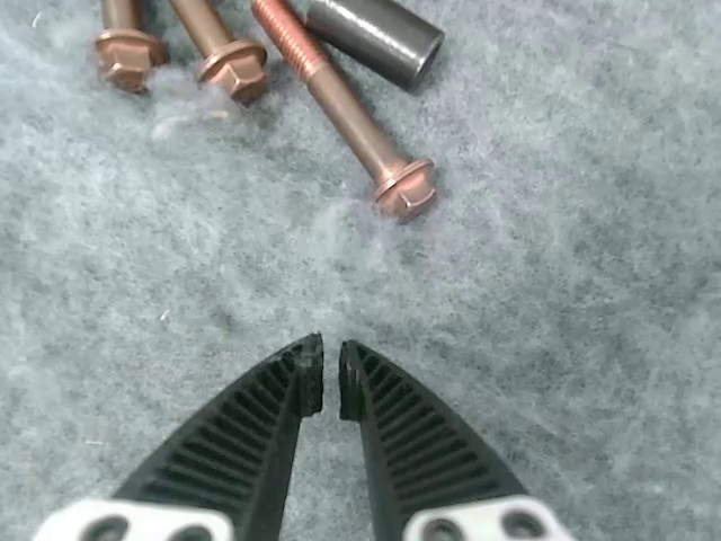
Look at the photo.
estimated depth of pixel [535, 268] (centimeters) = 14.7
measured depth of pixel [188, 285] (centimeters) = 14.0
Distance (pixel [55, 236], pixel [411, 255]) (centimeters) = 9.8
